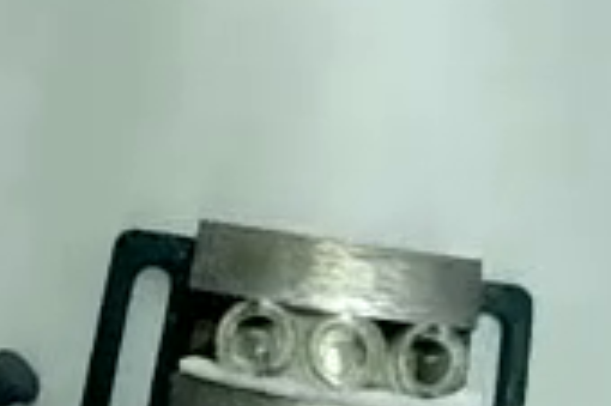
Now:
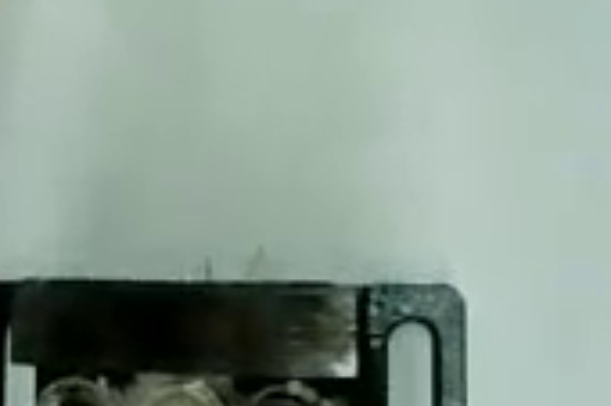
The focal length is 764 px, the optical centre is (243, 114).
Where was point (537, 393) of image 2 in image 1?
[578, 380]
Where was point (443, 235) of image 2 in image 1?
[518, 243]
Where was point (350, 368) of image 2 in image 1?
[465, 326]
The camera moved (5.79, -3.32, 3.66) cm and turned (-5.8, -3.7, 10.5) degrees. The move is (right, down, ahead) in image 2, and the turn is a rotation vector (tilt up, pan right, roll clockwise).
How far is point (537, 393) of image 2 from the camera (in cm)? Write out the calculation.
In image 1: (578, 380)
Lens distortion: too large to triangulate
Depth ≈ 18.7 cm
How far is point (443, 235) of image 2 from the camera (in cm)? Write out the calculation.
In image 1: (518, 243)
Lens distortion: too large to triangulate
Depth ≈ 20.3 cm
